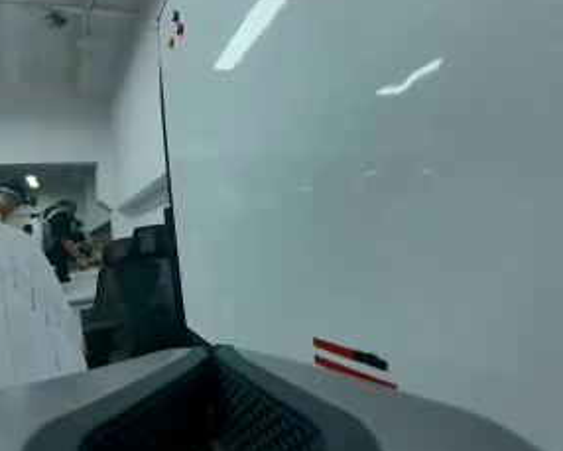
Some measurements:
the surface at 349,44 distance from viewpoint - 25 cm.
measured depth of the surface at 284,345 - 39 cm.
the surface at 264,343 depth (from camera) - 42 cm.
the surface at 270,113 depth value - 36 cm.
